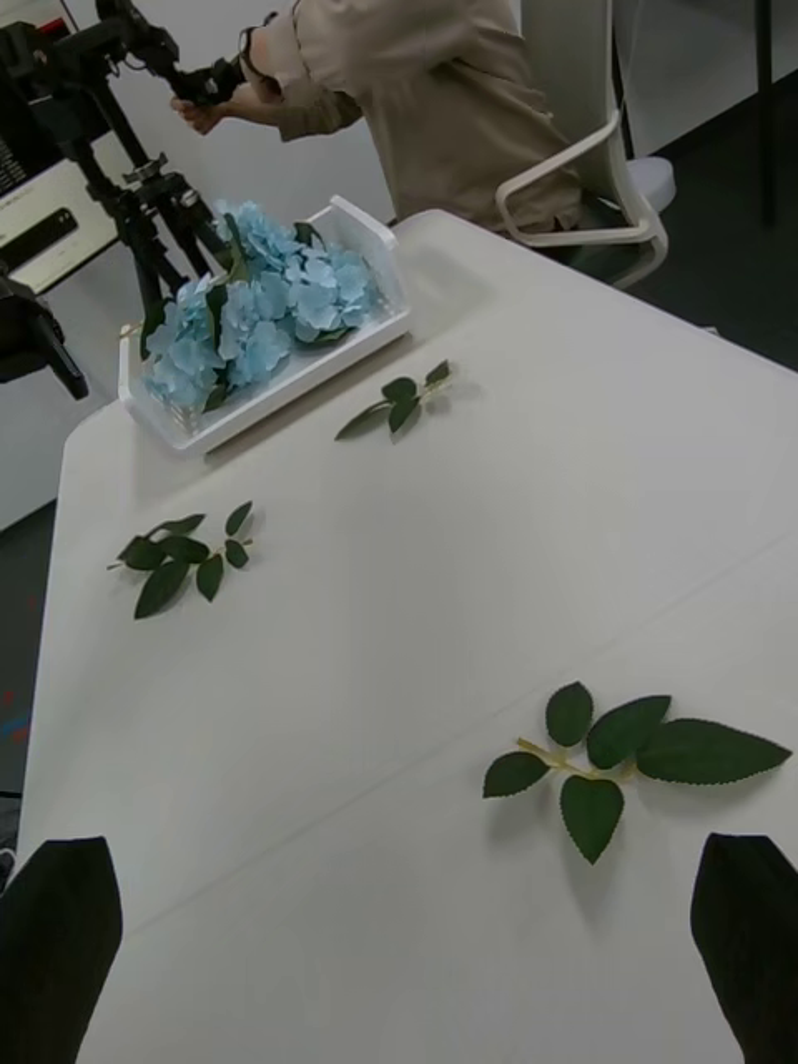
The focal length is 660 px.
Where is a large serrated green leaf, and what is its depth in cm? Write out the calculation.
Pixel: (622, 733)
Endpoints: (588, 753), (671, 704)
Size in pixels = √((671 - 588)² + (753 - 704)²) = 96 px
Real size ≈ 5.6 cm
Depth = focal length · real size / size in pixels = 660 · 5.6 / 96 = 38.5 cm
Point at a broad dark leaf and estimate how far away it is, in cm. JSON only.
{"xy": [677, 752], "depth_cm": 34.8}
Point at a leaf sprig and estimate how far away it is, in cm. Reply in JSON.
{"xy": [591, 810], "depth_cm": 33.3}
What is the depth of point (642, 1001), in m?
0.296
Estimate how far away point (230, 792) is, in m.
0.471
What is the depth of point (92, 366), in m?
2.184
